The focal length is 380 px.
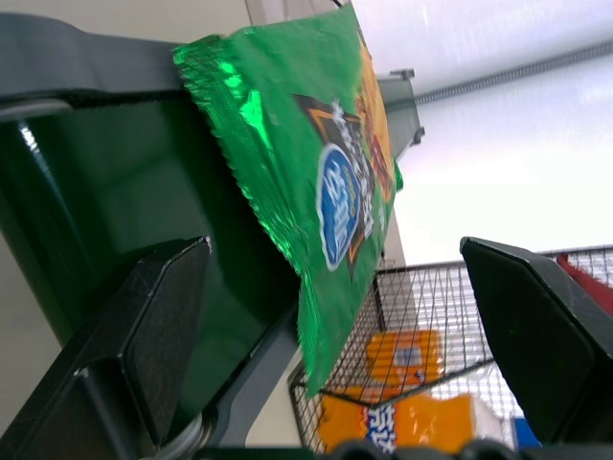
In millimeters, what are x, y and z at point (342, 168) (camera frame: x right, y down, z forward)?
(13, -24, 143)

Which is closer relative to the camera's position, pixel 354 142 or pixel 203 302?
pixel 203 302

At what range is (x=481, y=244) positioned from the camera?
0.321ft

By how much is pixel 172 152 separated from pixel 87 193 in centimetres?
2.6

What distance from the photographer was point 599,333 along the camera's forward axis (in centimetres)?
6.1

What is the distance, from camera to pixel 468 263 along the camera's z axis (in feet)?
0.343

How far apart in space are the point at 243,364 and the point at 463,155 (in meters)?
0.801

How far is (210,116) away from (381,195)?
0.111 metres

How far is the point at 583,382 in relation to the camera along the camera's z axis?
0.201 feet

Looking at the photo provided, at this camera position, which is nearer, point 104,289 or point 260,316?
point 104,289

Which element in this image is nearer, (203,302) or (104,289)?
(104,289)

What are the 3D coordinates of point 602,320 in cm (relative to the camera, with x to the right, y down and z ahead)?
(5.0, 1.5, 6.3)

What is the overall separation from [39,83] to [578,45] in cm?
88.7

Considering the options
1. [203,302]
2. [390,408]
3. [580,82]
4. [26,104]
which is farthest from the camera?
[580,82]

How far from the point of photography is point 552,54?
2.312 feet

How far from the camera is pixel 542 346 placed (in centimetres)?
7.1

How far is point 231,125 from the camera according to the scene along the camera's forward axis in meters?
0.102

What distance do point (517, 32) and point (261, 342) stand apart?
821 mm

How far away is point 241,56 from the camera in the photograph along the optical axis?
0.103 metres

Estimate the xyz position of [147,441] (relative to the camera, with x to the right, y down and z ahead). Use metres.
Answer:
(-0.029, 0.038, 0.067)

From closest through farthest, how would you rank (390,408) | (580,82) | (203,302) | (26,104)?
(26,104) < (203,302) < (390,408) < (580,82)

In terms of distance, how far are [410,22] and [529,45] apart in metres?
0.227

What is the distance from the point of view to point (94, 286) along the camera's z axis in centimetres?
7.4
